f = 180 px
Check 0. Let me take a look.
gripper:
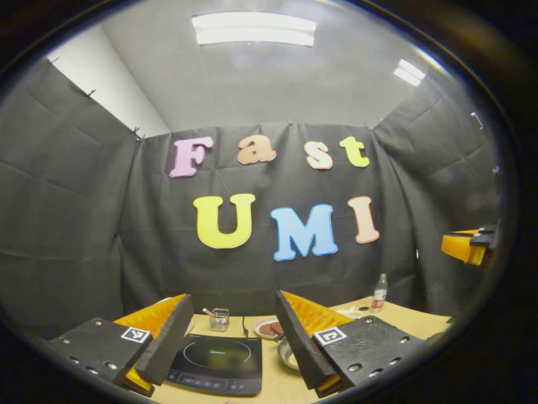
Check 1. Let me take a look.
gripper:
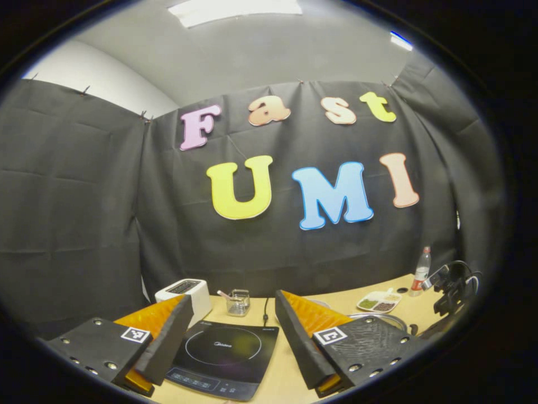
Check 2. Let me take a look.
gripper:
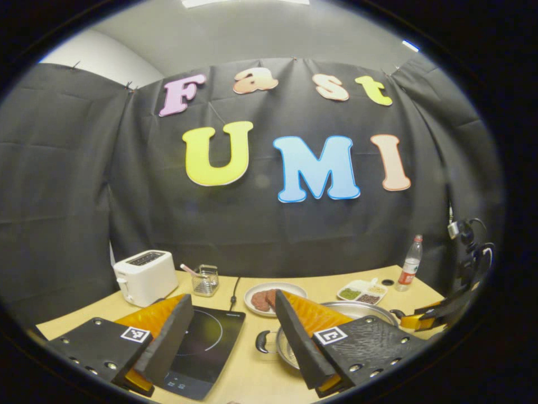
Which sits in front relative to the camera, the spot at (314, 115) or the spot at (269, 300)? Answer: The spot at (269, 300).
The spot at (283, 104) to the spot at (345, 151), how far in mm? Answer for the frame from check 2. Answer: It's about 384 mm.
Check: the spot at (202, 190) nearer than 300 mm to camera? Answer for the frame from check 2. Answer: no
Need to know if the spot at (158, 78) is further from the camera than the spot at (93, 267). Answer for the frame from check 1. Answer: yes
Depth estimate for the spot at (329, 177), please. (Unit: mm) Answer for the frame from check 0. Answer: I'd say 1133 mm.
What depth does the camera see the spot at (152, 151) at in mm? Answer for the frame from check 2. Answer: Looks like 781 mm.
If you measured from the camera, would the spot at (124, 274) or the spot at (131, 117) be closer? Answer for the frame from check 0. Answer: Should be the spot at (124, 274).
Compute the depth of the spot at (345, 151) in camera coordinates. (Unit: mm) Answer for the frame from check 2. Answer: Somewhere near 751 mm.
